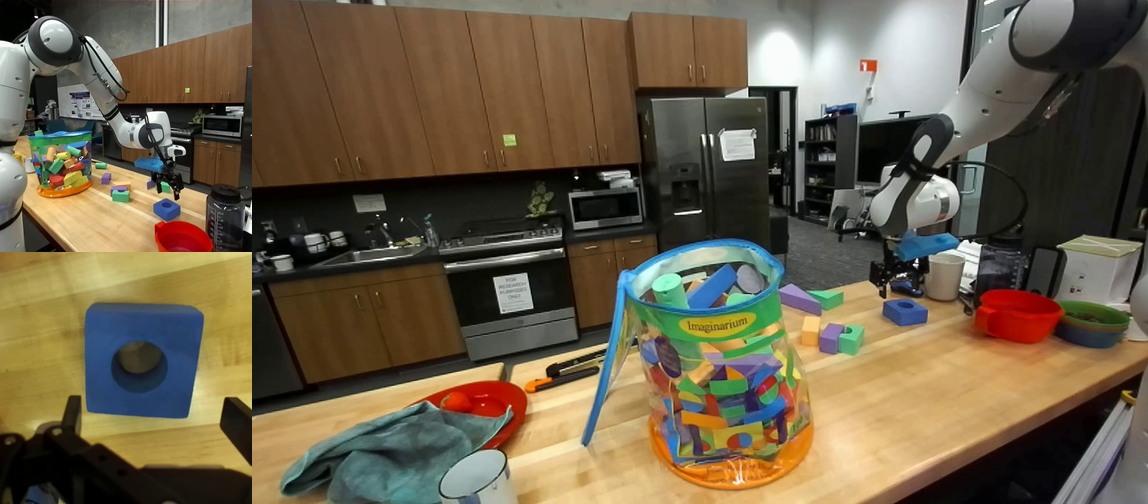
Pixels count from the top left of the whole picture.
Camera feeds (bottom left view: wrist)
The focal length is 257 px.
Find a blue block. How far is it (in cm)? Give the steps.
Location: (140, 403)
Endpoints: (85, 357), (197, 362)
Apparent span = √((197 - 85)² + (362 - 357)²) = 112 px
Actual span ≈ 7.6 cm
Distance = focal length × actual span / apparent span = 257 × 7.6 / 112 = 17.4 cm
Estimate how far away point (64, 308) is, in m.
0.202
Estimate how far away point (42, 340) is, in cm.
21.4
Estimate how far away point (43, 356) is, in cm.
21.9
